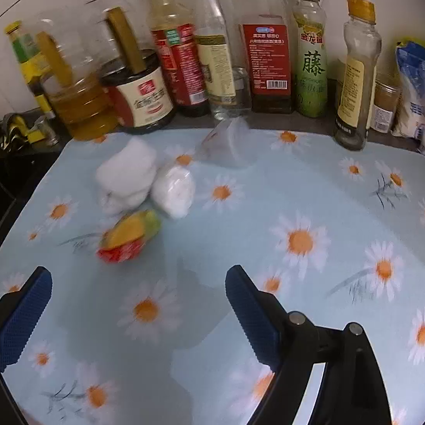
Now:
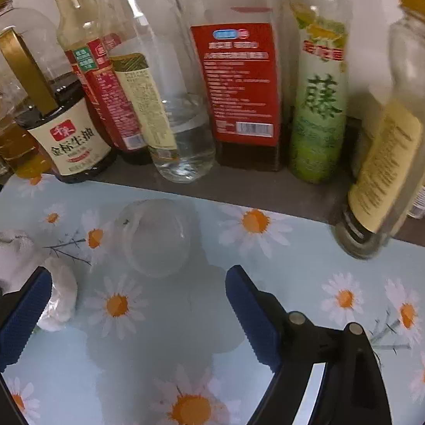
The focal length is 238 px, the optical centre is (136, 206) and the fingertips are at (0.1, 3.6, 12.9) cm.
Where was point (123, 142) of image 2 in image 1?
[189, 98]
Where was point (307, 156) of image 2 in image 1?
[309, 99]
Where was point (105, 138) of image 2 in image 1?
[171, 97]
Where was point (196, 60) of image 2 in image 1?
[243, 44]
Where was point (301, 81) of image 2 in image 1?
[301, 56]
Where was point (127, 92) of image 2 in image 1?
[207, 59]
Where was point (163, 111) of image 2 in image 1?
[230, 70]
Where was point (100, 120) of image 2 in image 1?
[171, 83]
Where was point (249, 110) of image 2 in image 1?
[274, 72]
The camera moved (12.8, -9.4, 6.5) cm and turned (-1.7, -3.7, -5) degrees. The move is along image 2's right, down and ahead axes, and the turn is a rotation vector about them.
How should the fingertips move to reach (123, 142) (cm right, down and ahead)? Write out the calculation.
Same point in image 1: (189, 98)
Lens distortion: too large to triangulate
Estimated depth ≈ 24.9 cm
Right of the camera ≈ -1.4 cm
Down from the camera ≈ -6.9 cm
From the fingertips = (right, down, depth) − fingertips = (-1.4, -6.9, 24.9) − (0.1, 3.6, 12.9) = (-1.5, -10.5, 12.0) cm
Between the fingers? no
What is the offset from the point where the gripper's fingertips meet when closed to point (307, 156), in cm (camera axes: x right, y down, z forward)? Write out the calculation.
Same point in image 1: (309, 99)
Lens distortion: too large to triangulate
Estimated depth ≈ 16.2 cm
Right of the camera ≈ 14.6 cm
Down from the camera ≈ -4.3 cm
From the fingertips = (right, down, depth) − fingertips = (14.6, -4.3, 16.2) − (0.1, 3.6, 12.9) = (14.5, -7.9, 3.3) cm
Between the fingers? no
